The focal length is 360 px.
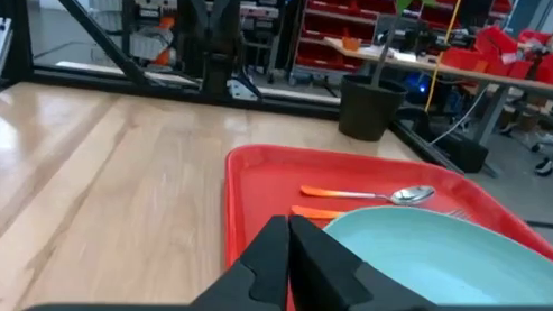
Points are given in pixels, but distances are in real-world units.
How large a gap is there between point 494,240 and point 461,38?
298.4cm

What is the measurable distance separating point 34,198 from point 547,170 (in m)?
3.831

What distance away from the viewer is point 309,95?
2.643 feet

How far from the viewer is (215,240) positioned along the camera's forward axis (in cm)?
33.3

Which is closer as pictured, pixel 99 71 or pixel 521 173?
pixel 99 71

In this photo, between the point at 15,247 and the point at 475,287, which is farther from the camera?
the point at 475,287

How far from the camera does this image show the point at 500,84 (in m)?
2.733

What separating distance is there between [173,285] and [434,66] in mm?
2660

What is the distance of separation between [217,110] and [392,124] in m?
0.347

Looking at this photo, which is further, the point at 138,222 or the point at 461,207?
the point at 461,207

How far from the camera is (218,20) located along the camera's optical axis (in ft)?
1.264

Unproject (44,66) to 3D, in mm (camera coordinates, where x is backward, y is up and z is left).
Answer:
(-661, 170, 445)

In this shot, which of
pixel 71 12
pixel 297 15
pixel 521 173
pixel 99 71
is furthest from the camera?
pixel 297 15

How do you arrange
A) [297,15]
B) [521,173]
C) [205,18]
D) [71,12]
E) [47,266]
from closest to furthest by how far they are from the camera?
[47,266] < [205,18] < [71,12] < [521,173] < [297,15]

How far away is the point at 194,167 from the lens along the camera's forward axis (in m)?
0.451

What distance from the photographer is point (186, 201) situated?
381 mm

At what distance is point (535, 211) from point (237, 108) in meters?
2.638

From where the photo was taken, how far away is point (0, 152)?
1.300ft

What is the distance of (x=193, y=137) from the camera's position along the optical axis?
0.536 metres

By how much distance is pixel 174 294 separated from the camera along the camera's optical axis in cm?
26.5

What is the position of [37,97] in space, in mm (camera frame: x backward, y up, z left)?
(-567, 96, 394)

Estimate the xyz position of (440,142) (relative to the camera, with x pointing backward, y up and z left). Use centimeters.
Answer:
(-309.5, 10.9, -135.3)

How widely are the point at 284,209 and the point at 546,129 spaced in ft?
14.287
